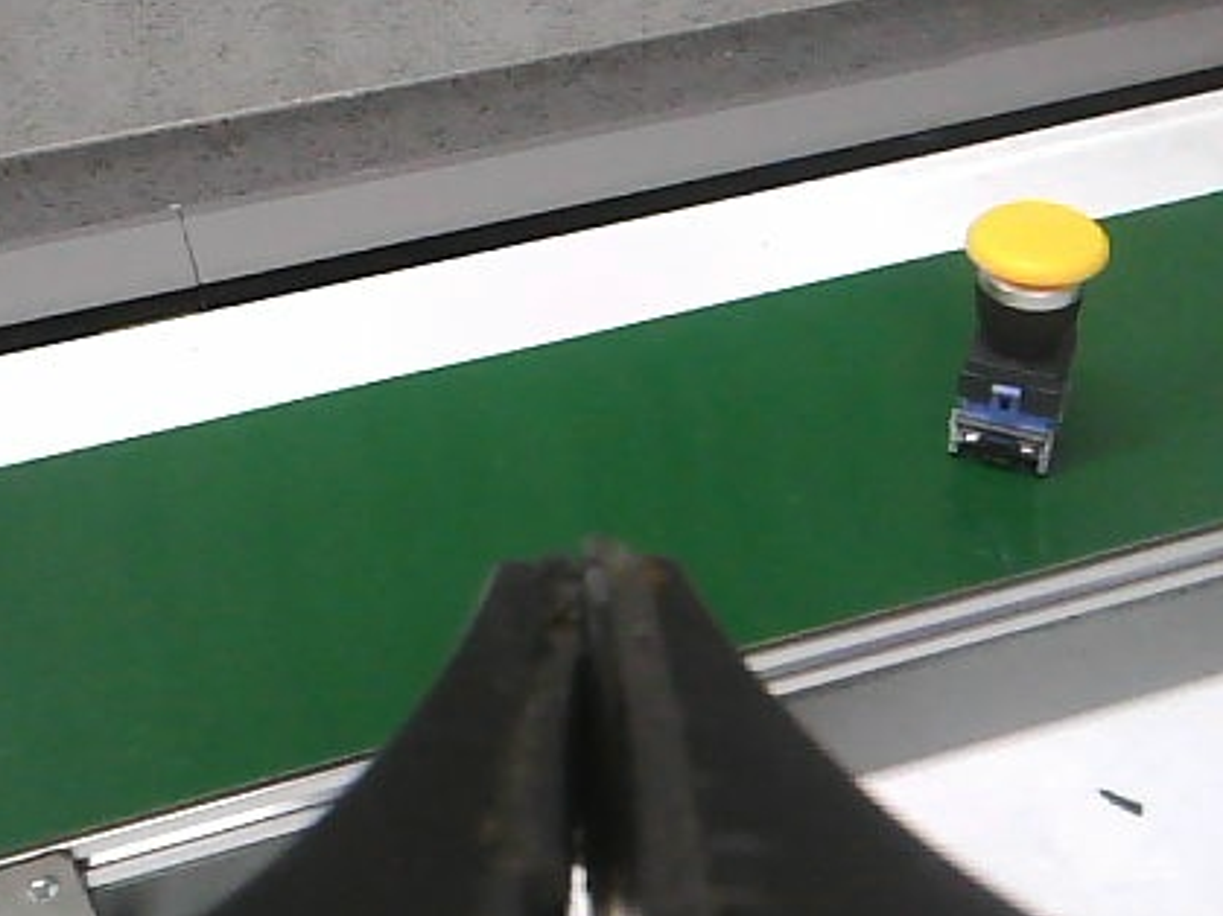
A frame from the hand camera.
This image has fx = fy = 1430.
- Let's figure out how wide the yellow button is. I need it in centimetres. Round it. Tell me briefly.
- Close to 4 centimeters.
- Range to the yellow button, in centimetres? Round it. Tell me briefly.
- Its depth is about 40 centimeters.
